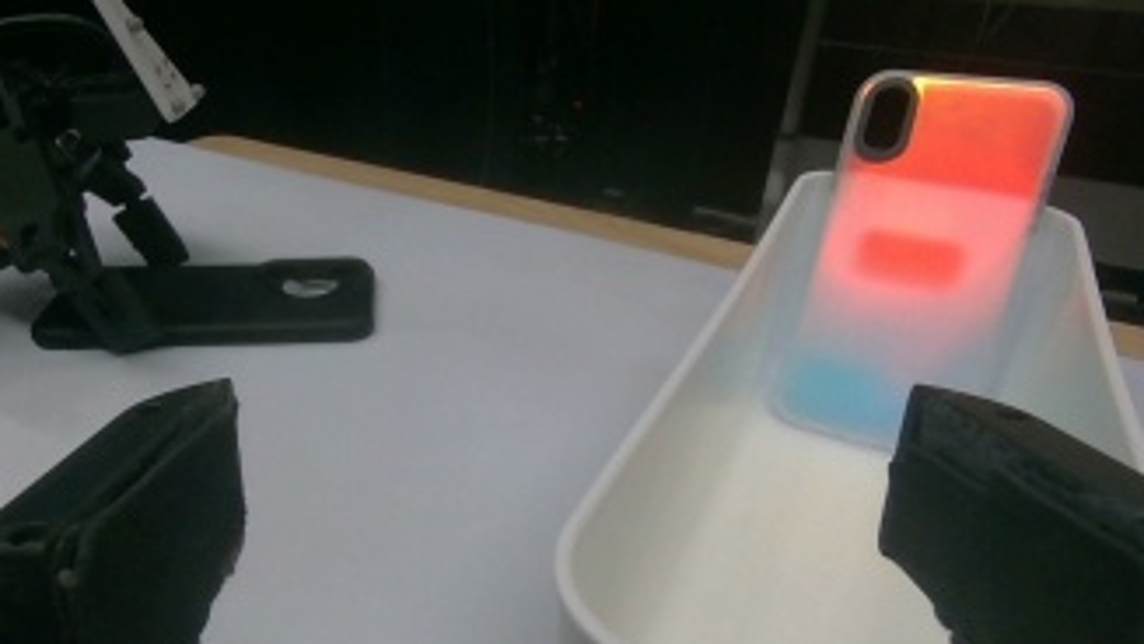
Q1. Give me a length estimate for the phone at [953, 145]. In cm, please.
A1. 14.3 cm or so.

Q2. Work out how far the phone at [953, 145] is from the camera's viewpoint. In cm, please.
A2. Somewhere near 29.0 cm.

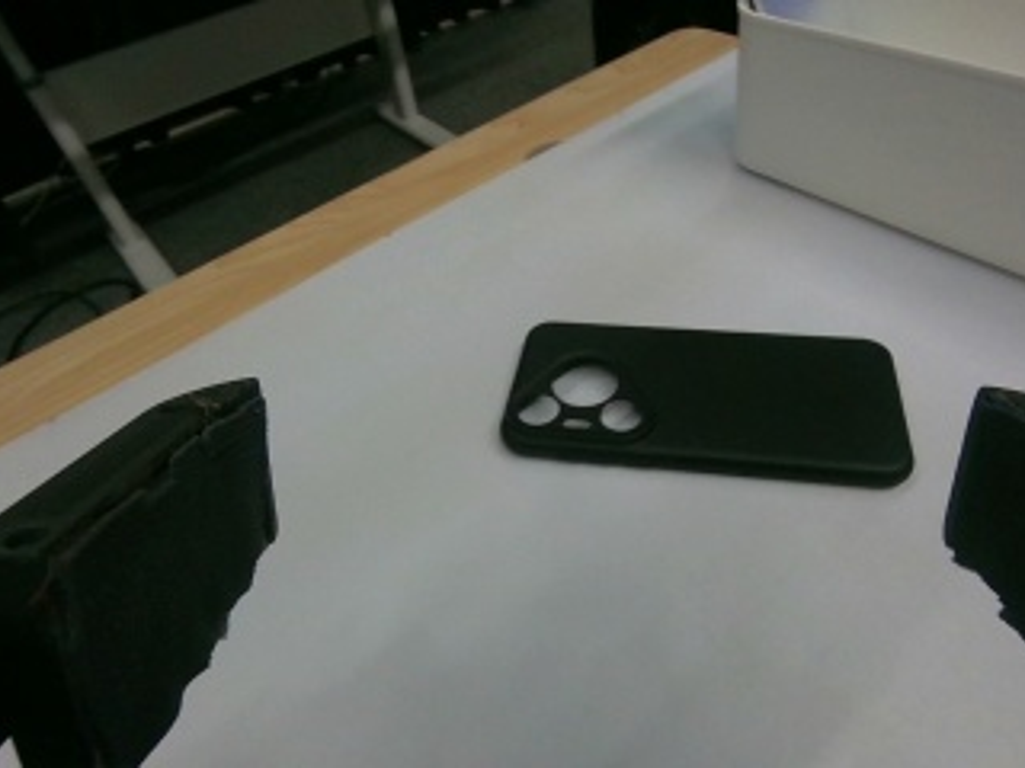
Q3. Give me a length estimate for the black soft-plastic phone case at [712, 401]. In cm, please.
A3. 16.0 cm or so.

Q4. Work out how far the white box at [1004, 123] is from the camera's viewpoint. In cm, please.
A4. Somewhere near 30.1 cm.

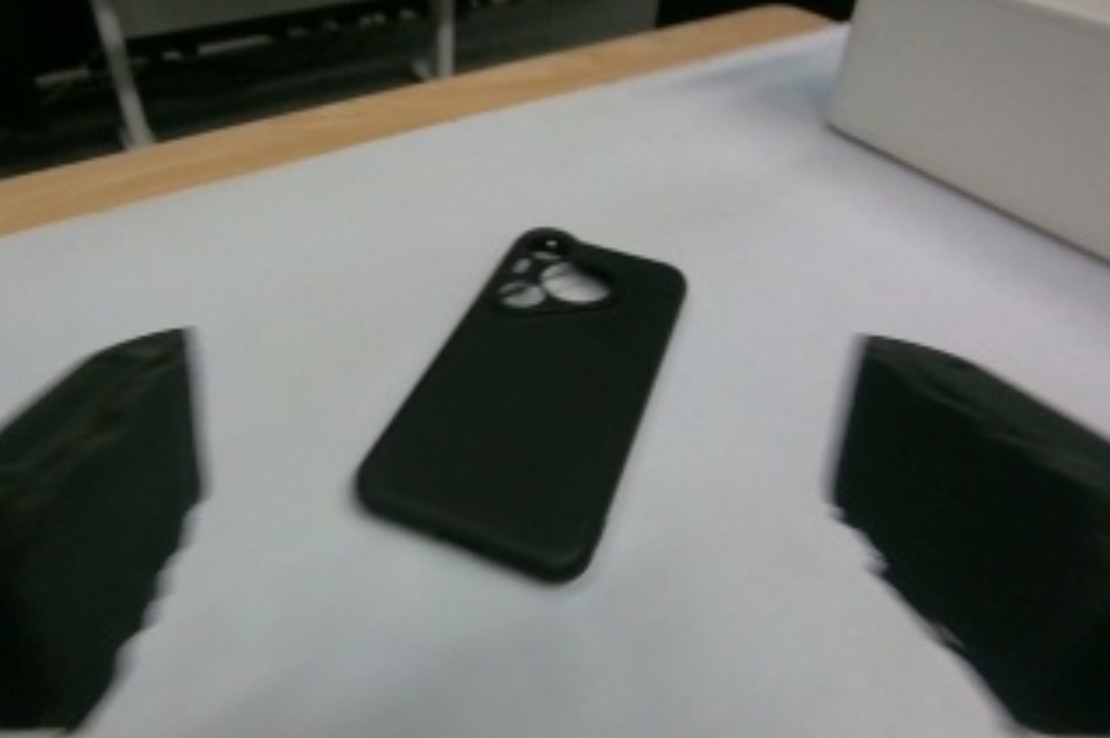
Q5. Work out how far the black soft-plastic phone case at [491, 466] is from the camera's viewpoint. In cm, please.
A5. Somewhere near 24.5 cm.

